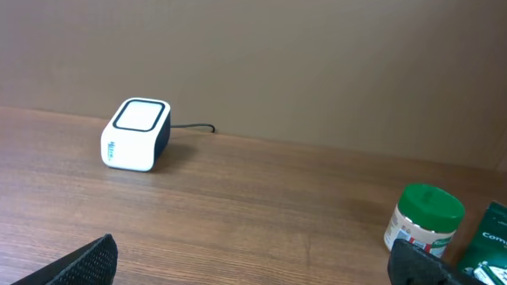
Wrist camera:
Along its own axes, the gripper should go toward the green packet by 284 mm to the right and 185 mm down.
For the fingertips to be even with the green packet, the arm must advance 174 mm.
